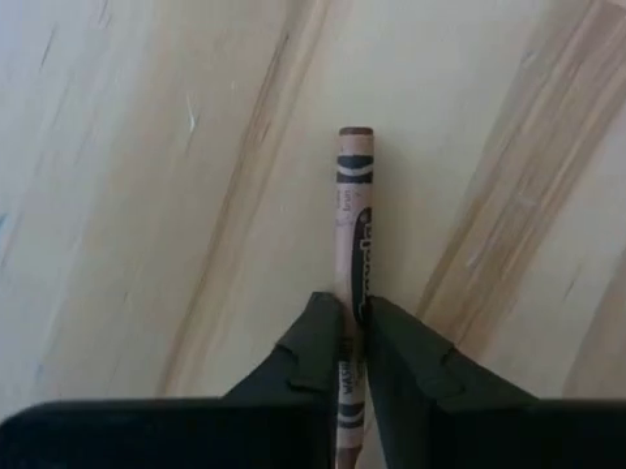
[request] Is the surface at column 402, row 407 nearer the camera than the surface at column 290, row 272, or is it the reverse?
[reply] surface at column 402, row 407
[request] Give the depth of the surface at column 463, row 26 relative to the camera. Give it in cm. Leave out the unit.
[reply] 9.5
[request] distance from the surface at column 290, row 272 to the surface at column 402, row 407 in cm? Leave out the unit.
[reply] 4.4
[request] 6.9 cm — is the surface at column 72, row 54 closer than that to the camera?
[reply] No
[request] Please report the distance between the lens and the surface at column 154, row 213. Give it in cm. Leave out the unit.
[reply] 10.1
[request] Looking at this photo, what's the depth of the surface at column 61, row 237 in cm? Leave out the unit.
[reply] 10.2
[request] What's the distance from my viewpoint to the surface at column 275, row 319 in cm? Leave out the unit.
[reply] 10.4
